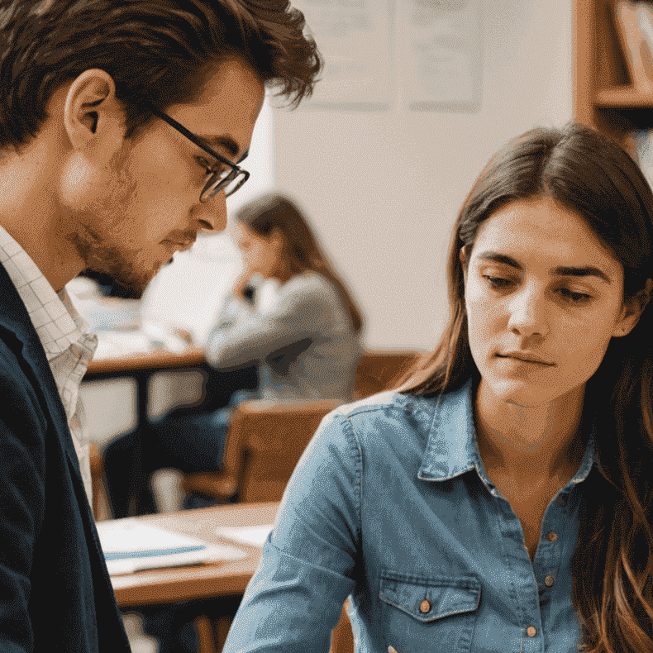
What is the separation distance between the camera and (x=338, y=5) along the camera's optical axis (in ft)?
19.3

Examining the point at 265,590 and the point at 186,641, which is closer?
the point at 265,590

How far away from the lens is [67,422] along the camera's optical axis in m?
1.12

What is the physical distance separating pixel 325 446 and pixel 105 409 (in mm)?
4512

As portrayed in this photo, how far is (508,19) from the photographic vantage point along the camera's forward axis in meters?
6.13

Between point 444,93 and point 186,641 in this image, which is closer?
point 186,641

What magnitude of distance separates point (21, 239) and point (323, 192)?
475 centimetres

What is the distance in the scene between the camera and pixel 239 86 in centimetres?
122

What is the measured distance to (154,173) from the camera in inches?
46.1

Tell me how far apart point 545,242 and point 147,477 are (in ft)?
12.7

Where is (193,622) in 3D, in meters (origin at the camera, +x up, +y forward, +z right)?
(-0.80, 4.06, -0.36)

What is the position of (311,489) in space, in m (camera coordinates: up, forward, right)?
(-0.18, 1.63, -0.02)

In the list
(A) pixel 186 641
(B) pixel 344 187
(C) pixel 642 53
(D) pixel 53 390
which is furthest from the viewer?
(B) pixel 344 187

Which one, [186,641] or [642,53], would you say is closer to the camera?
[186,641]

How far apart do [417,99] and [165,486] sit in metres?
1.86

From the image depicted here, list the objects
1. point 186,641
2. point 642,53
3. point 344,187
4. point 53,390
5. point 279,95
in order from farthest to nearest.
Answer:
1. point 344,187
2. point 642,53
3. point 186,641
4. point 279,95
5. point 53,390

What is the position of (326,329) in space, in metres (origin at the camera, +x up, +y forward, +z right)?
(-0.01, 5.01, 0.00)

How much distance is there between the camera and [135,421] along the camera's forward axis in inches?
212

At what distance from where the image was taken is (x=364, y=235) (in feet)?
19.6

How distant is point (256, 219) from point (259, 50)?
3.92 metres

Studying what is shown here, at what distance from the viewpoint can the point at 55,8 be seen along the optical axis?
112 centimetres

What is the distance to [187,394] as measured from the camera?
20.2 ft

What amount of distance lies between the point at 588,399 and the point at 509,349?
0.17 meters
